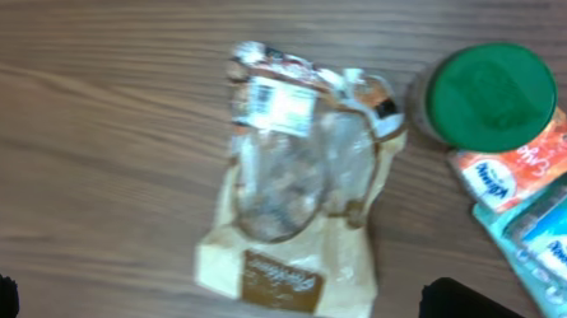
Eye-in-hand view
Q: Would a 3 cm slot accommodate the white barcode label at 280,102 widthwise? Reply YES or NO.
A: NO
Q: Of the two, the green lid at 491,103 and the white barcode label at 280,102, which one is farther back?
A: It's the white barcode label.
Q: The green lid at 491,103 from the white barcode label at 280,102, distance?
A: About 13.7 cm, straight-line.
